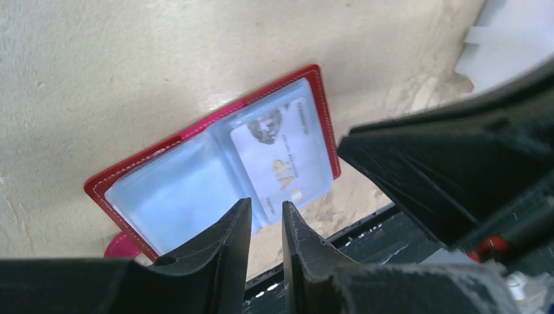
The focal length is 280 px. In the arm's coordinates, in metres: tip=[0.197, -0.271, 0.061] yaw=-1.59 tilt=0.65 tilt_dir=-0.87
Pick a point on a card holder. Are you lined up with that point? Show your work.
Card holder: pixel (255, 153)
Going straight down, the gripper lands at: (233, 170)
Gap right in the image ~ 0.015 m
Gap up in the image ~ 0.010 m
Image right, in the arm's axes = (cos(yaw), sin(yaw)) = (cos(-1.59), sin(-1.59)) = (-0.019, -1.000)
Image up, in the arm's axes = (-sin(yaw), cos(yaw)) = (1.000, -0.019)
Move = gap right * image right + gap up * image up = 0.015 * (-0.019, -1.000) + 0.010 * (1.000, -0.019) = (0.010, -0.015) m
Goal = tip + move = (0.197, -0.271) + (0.010, -0.015) = (0.207, -0.286) m
Distance to move = sqrt(0.010**2 + (-0.015)**2) = 0.018 m
Lined up (within 0.02 m)? 0.018 < 0.02, so yes
